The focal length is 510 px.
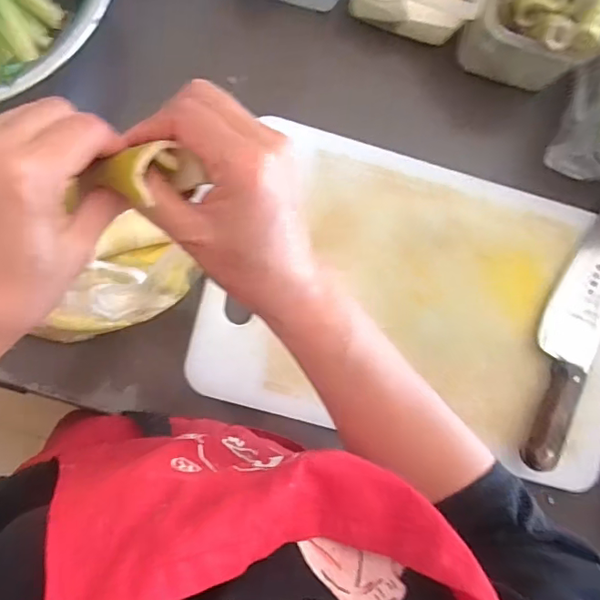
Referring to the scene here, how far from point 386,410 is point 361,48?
0.48 m

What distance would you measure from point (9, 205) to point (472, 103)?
58.6 cm

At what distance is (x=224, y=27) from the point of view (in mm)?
614

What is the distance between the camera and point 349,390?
0.29m

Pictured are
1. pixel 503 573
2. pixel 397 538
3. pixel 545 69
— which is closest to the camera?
pixel 397 538

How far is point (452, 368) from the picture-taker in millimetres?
565

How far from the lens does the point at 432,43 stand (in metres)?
0.62

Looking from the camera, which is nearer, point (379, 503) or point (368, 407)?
point (379, 503)

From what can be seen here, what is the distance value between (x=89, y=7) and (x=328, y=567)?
1.506 ft

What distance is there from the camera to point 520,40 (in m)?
0.56

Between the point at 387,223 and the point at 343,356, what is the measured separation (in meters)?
0.31

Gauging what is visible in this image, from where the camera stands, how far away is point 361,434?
299 millimetres

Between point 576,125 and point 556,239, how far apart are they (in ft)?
0.43

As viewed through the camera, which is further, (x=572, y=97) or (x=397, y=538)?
(x=572, y=97)

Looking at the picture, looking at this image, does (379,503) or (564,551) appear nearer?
(379,503)

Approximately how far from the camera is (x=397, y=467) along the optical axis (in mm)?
294

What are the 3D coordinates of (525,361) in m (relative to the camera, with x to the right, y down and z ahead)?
(0.219, 0.068, 0.569)

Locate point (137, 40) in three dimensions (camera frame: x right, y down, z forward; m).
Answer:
(-0.192, -0.295, 0.593)

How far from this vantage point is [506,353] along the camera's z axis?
1.860 ft

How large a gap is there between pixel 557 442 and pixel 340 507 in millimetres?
385

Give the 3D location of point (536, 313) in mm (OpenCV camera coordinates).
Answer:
(231, 20, 580)

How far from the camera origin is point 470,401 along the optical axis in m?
0.56

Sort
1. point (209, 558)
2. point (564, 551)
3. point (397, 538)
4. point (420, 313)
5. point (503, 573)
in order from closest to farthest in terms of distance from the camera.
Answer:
point (209, 558)
point (397, 538)
point (503, 573)
point (564, 551)
point (420, 313)
